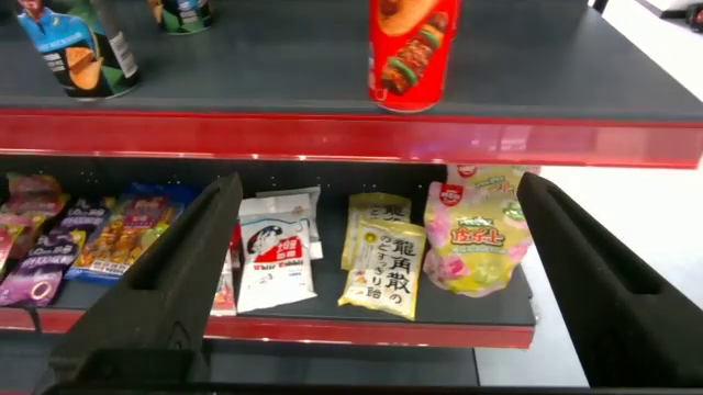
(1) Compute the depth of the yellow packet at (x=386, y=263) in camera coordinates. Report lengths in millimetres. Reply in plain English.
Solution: Along the camera's viewing axis, the yellow packet at (x=386, y=263) is 645 millimetres out.
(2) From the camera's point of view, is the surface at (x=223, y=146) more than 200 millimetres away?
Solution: Yes
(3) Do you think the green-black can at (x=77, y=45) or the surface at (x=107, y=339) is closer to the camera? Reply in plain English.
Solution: Of the green-black can at (x=77, y=45) and the surface at (x=107, y=339), the camera is closer to the surface at (x=107, y=339).
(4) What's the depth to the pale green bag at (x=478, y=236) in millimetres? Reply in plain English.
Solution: From the lens, the pale green bag at (x=478, y=236) is about 558 millimetres away.
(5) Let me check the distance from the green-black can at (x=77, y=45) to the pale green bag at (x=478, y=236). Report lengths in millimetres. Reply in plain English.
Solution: The distance separating the green-black can at (x=77, y=45) and the pale green bag at (x=478, y=236) is roughly 527 millimetres.
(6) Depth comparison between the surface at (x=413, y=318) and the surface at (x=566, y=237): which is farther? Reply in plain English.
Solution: Out of the surface at (x=413, y=318) and the surface at (x=566, y=237), the one further from the camera is the surface at (x=413, y=318).
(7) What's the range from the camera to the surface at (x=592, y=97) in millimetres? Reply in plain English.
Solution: The surface at (x=592, y=97) appears at a camera distance of 309 millimetres.
